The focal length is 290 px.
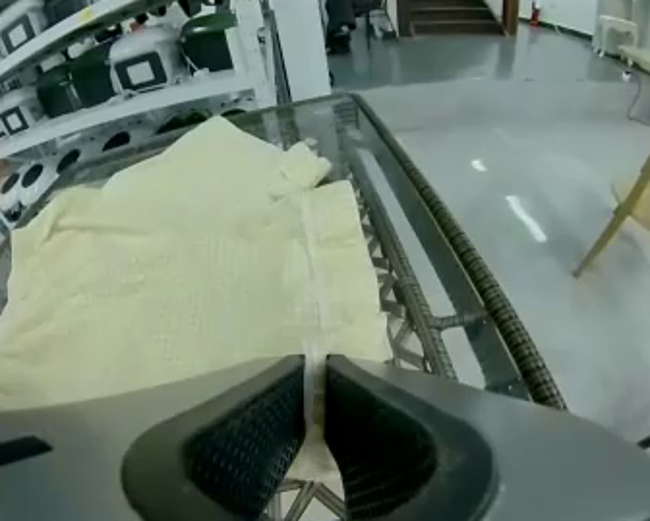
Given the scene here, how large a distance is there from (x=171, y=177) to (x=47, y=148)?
6.336 ft

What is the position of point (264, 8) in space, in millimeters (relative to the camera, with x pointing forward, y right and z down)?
(1133, -307, -1258)

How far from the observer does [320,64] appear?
1251mm

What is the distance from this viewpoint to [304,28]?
111.1cm

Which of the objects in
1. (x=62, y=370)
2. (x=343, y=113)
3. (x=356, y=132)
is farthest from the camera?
(x=343, y=113)

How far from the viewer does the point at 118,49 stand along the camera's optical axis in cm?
86.4

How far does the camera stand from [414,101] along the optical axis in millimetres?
1621

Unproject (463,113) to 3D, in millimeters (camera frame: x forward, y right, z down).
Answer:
(1671, 924, -942)

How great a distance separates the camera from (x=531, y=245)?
3.289 feet

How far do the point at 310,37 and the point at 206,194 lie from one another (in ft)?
4.234

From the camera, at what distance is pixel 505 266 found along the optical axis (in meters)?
0.966

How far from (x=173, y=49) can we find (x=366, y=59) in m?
1.897

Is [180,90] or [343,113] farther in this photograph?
[180,90]

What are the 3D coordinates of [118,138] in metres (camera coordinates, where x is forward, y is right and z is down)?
(1.268, -1.102, -0.617)

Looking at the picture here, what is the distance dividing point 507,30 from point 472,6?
0.581m

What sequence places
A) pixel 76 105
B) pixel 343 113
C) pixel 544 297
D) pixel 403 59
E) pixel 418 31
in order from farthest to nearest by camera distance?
1. pixel 418 31
2. pixel 403 59
3. pixel 76 105
4. pixel 544 297
5. pixel 343 113

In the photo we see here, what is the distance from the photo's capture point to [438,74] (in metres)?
1.810

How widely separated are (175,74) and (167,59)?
0.237ft

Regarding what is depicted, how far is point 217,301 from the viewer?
0.206 meters

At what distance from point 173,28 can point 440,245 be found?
4.660 ft

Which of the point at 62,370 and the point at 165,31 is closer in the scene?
the point at 62,370

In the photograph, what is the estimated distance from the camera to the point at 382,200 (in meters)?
0.287

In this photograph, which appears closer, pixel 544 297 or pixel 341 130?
pixel 341 130
